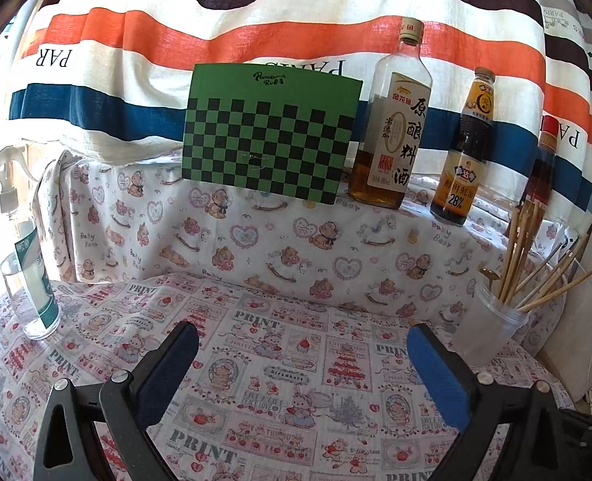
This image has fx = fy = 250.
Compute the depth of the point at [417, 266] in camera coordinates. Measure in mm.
290
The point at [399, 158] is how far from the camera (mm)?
256
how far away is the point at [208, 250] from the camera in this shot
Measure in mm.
307
